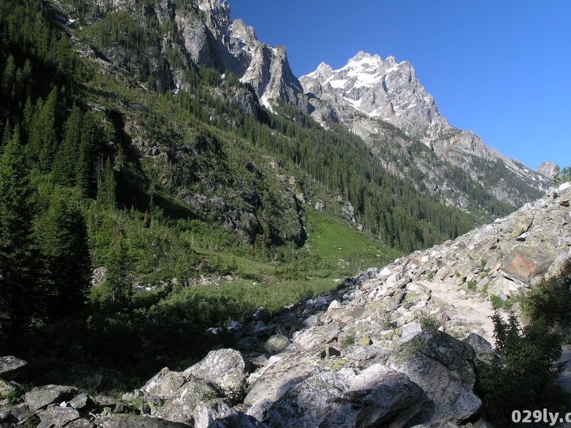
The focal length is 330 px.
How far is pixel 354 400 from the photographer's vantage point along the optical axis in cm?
674

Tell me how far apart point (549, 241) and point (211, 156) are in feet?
202

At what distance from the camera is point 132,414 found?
26.1 ft

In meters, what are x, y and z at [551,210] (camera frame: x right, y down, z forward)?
(13.81, -0.19, 17.53)

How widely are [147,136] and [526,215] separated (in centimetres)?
5777

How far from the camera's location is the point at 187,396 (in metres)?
8.92

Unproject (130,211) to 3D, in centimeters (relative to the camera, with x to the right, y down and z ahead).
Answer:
(-1954, -26, 4168)

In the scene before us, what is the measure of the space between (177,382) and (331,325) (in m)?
7.10

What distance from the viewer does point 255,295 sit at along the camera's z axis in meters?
27.6

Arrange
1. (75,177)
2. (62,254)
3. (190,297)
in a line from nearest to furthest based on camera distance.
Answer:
(62,254)
(190,297)
(75,177)

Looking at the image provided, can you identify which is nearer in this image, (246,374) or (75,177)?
(246,374)

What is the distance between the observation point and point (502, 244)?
16.6 metres

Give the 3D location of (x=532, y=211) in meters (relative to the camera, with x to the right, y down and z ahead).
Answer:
(14.02, -0.12, 19.19)

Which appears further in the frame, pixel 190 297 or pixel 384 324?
pixel 190 297

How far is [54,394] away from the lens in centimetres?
787

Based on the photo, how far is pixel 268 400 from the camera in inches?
328

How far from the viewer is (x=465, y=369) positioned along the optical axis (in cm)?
734

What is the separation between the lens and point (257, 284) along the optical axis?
32.0 m

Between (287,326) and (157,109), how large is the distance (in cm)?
7298

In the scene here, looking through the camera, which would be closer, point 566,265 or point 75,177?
point 566,265

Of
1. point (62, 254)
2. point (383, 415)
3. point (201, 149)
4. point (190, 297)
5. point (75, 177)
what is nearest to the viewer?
point (383, 415)

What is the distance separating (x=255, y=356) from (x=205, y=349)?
11.2 ft

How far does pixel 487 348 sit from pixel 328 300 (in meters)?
15.6
